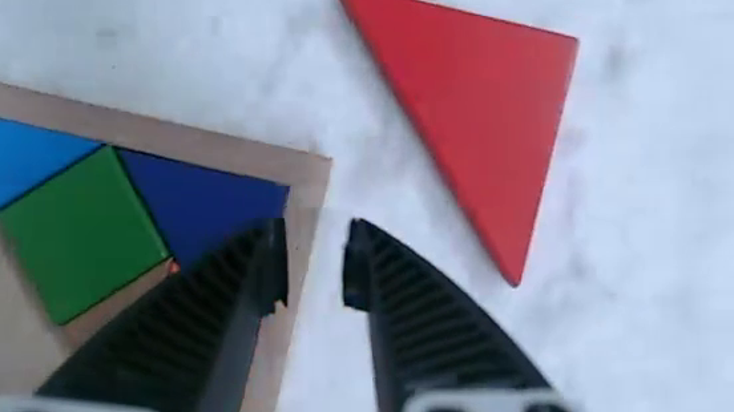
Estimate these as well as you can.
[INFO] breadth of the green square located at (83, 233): 1.4 inches.
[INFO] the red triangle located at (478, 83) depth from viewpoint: 6.7 inches.
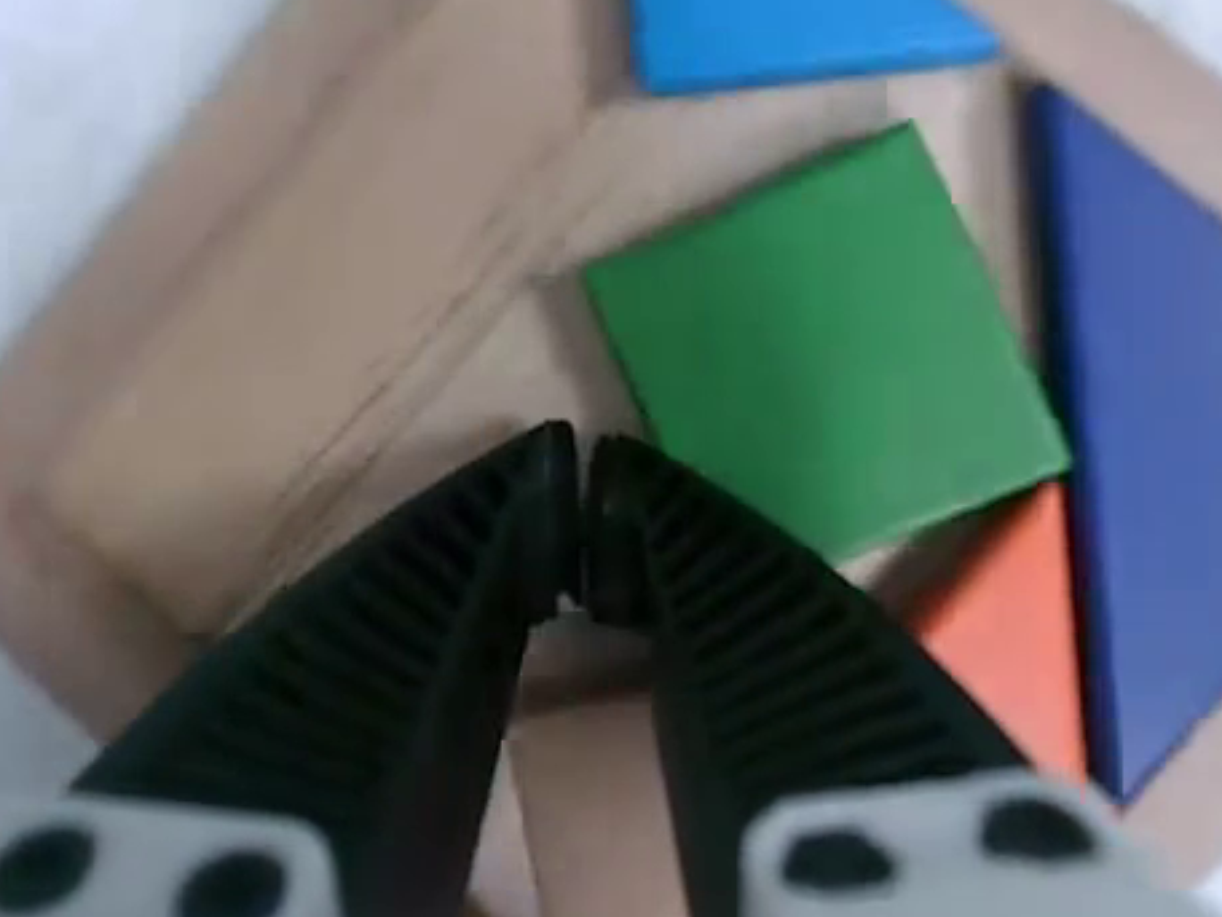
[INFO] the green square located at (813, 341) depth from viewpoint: 4.8 inches.
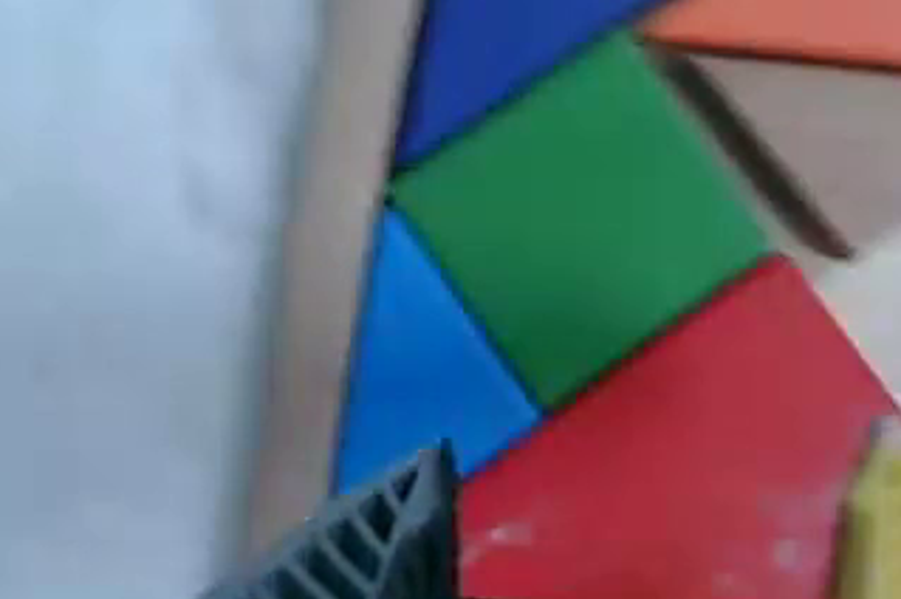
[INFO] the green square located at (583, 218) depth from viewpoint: 6.3 inches.
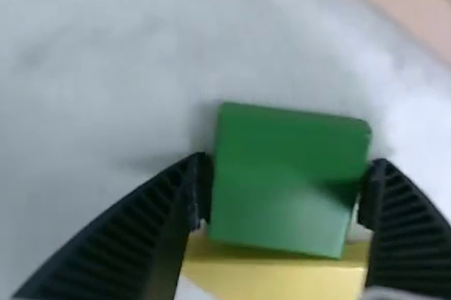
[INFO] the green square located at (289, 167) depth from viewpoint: 4.4 inches.
